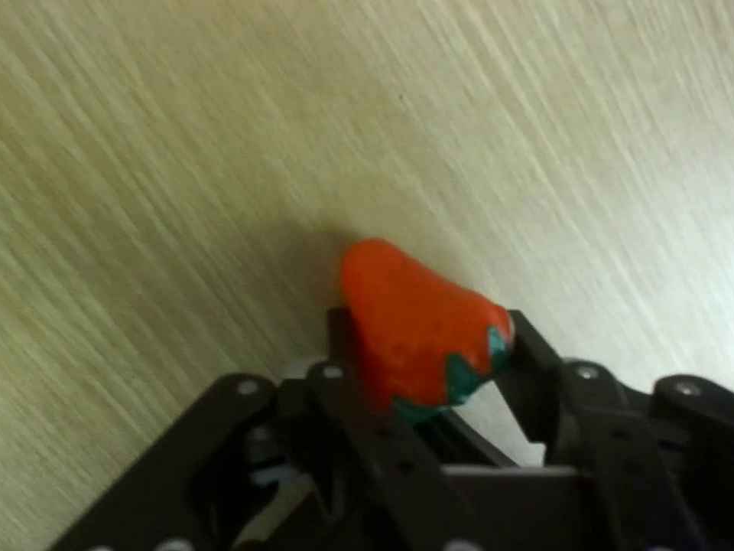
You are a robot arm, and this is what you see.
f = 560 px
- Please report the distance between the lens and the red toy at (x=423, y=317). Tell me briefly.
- The z-distance from the camera to the red toy at (x=423, y=317) is 14.0 centimetres.
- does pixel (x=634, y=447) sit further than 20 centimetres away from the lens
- no
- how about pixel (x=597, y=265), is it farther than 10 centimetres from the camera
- yes
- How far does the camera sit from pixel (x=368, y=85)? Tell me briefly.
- The distance from the camera to pixel (x=368, y=85) is 15.8 centimetres.
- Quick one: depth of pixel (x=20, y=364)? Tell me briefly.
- Pixel (x=20, y=364) sits 14.7 centimetres from the camera.
